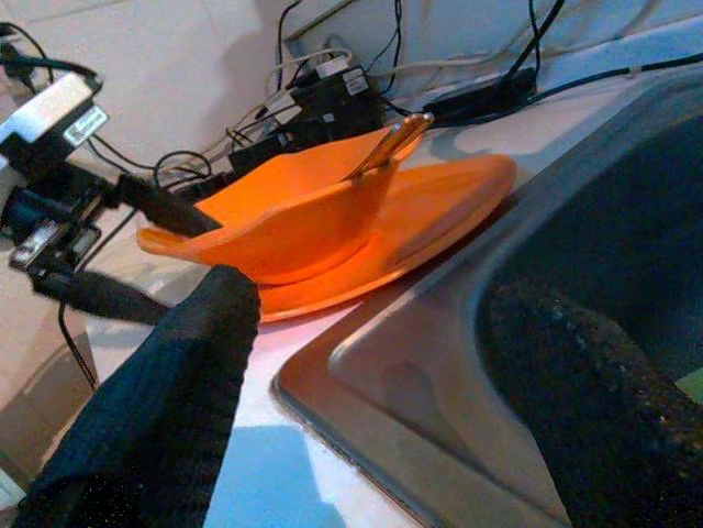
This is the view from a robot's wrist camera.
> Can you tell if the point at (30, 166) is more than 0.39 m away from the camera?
No.
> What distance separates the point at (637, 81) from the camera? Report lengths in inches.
15.9 in.
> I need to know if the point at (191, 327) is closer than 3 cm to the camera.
No.
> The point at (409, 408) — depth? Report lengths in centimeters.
16.1 cm.
